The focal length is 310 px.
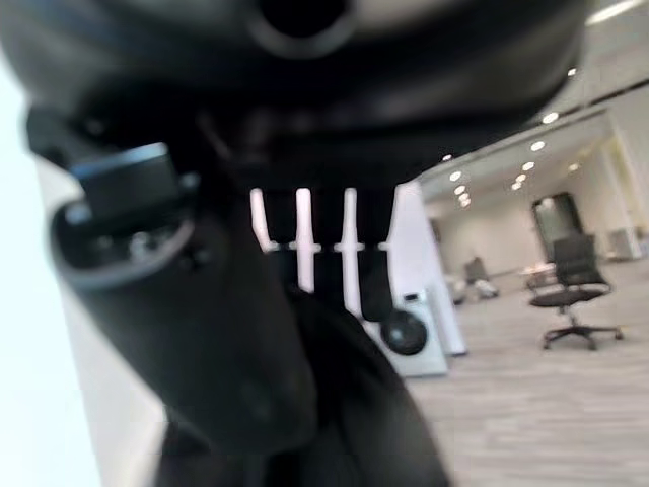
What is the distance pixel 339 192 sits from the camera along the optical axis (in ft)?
0.352

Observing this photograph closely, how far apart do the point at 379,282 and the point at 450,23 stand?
3.76 inches

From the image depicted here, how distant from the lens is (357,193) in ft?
0.369

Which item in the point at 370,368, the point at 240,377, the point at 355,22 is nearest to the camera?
the point at 355,22

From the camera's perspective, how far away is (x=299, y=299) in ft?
0.317

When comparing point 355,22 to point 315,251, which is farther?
point 315,251

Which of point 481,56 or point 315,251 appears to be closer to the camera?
point 481,56

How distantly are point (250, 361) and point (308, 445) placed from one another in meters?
0.032

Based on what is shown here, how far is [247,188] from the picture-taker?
67 millimetres

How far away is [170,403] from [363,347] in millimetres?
55

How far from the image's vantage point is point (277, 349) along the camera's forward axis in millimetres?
72

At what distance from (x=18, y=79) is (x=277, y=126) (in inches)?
1.73

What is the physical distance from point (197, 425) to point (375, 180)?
0.073 metres

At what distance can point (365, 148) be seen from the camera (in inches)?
2.57

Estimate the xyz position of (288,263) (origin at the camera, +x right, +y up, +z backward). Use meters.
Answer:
(-0.014, -0.004, -0.127)

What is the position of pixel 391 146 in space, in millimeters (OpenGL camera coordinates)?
(15, 23, -64)

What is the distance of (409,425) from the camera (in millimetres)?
84

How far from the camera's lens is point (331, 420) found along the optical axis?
83mm

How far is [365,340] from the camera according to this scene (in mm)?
99

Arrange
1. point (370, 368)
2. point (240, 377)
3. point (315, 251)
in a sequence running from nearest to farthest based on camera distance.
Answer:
point (240, 377) < point (370, 368) < point (315, 251)

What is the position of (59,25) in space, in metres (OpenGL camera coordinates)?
(-0.037, 0.033, -0.042)

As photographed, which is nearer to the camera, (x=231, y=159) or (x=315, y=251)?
(x=231, y=159)
